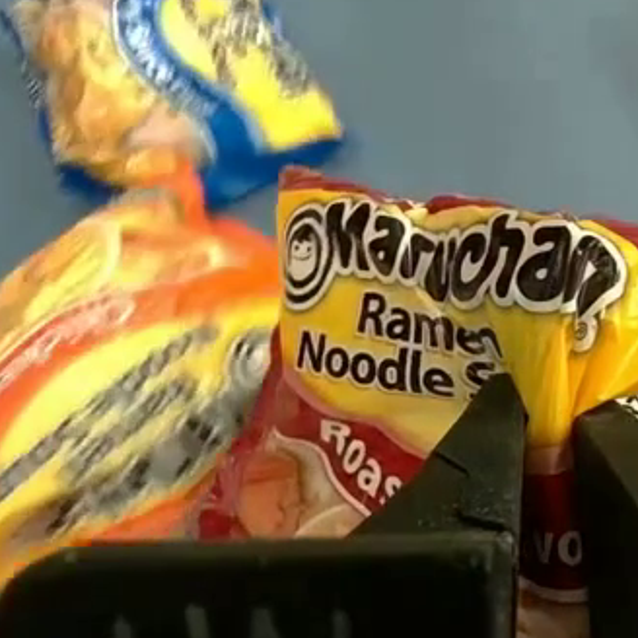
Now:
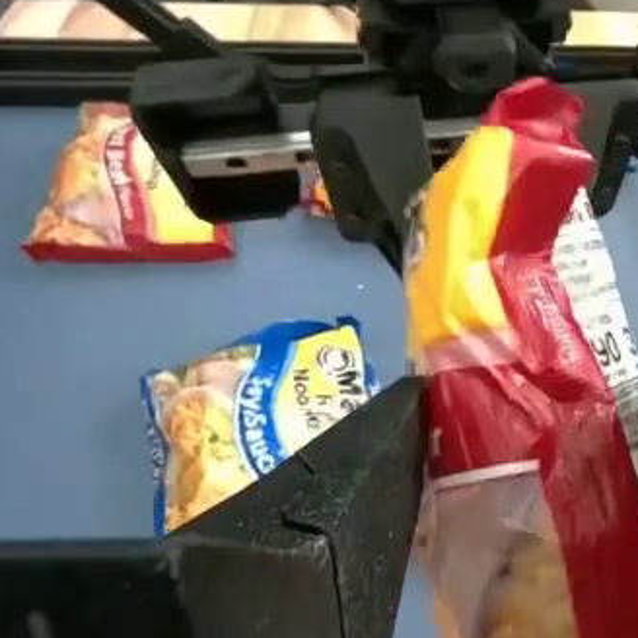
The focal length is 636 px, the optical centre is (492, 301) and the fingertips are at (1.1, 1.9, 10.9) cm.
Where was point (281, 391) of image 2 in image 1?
[164, 8]
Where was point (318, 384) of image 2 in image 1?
[207, 4]
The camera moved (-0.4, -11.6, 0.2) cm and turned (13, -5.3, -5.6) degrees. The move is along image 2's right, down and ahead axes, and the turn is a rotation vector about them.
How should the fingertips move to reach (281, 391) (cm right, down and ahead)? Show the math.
In image 1: (164, 8)
Lens distortion: small
With the camera's turn undone = (164, 8) rotated by (-13, 5.3, 5.6) degrees = (276, 153)
Shift in y = 153 − 391 = -238 px
Pixels from centre = 153 − 301 = -148 px
Depth = (focal length × move down − pixels from centre × move ahead) ÷ shift = (636 × (-11.6) − (-148) × 0.2) ÷ (-238) = (-7377.6 − (-29.6)) ÷ (-238) = -7348 ÷ (-238) = 30.9 cm
Right of the camera = (x − centre x) × depth ÷ focal length = (281 − 492) × 30.9 ÷ 636 = -10.3 cm
Down from the camera = (y − centre y) × depth ÷ focal length = (391 − 301) × 30.9 ÷ 636 = 4.4 cm
Offset = (right, down, depth) − fingertips = (-10.3, 4.4, 30.9) − (1.1, 1.9, 10.9) = (-11.4, 2.5, 20.0) cm
Is that point where the fingertips would close? no
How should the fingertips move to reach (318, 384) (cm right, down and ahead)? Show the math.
In image 1: (207, 4)
Lens distortion: small
With the camera's turn undone = (207, 4) rotated by (-13, 5.3, 5.6) degrees = (314, 152)
Shift in y = 152 − 384 = -232 px
Pixels from centre = 152 − 301 = -149 px
Depth = (focal length × move down − pixels from centre × move ahead) ÷ shift = (636 × (-11.6) − (-149) × 0.2) ÷ (-232) = (-7377.6 − (-29.8)) ÷ (-232) = -7347.8 ÷ (-232) = 31.7 cm
Right of the camera = (x − centre x) × depth ÷ focal length = (318 − 492) × 31.7 ÷ 636 = -8.7 cm
Down from the camera = (y − centre y) × depth ÷ focal length = (384 − 301) × 31.7 ÷ 636 = 4.1 cm
Offset = (right, down, depth) − fingertips = (-8.7, 4.1, 31.7) − (1.1, 1.9, 10.9) = (-9.8, 2.2, 20.8) cm
Is that point where the fingertips would close? no
